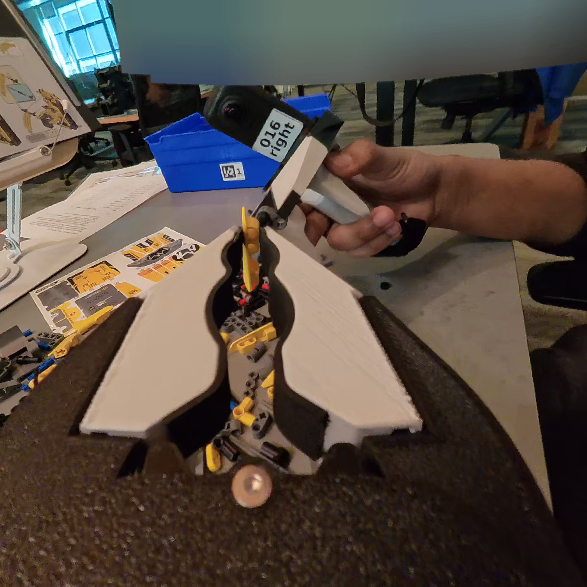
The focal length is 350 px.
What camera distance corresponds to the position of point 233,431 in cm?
21.7

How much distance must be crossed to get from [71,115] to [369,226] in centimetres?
42.1

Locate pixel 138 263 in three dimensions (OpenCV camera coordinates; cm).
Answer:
(-19.4, -3.9, 40.8)

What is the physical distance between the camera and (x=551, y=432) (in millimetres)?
256

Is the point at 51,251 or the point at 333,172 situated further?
the point at 51,251

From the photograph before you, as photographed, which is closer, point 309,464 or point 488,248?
point 309,464

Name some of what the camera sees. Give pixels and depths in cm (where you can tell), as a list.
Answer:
- blue bin [198,156]: 54.4 cm
- yellow beam [249,250]
- grey table [458,299]: 30.0 cm

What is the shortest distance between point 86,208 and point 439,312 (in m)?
0.613

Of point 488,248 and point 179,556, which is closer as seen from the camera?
point 179,556

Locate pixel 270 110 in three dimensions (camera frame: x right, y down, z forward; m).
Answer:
(-0.021, -0.151, 0.270)

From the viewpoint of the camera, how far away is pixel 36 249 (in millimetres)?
471

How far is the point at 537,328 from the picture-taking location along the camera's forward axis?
1251 mm

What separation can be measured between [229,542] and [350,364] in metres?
0.041

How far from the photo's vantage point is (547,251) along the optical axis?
0.361 metres

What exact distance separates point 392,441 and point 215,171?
56.5 centimetres

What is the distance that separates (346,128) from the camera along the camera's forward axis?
3690mm

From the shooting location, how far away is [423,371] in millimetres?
80

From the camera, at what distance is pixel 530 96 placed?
1.923 metres
